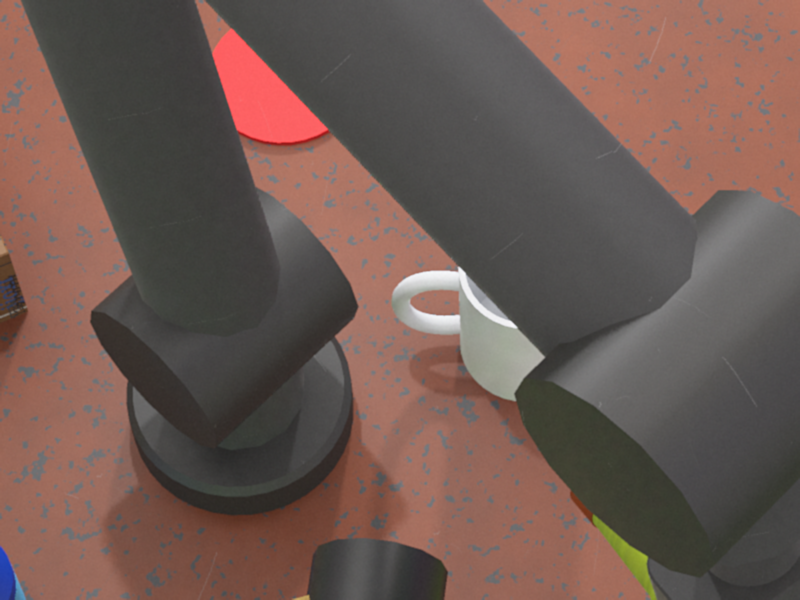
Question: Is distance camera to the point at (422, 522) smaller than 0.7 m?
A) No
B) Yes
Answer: A)

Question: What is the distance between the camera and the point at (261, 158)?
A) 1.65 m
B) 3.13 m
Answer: A)

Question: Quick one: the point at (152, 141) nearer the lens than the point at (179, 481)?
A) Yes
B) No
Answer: A)

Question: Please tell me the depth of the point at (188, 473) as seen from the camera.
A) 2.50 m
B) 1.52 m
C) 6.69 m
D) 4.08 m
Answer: B)

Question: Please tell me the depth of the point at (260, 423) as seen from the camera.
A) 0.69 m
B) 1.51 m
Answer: B)

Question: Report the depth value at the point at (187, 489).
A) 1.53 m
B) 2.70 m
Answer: A)

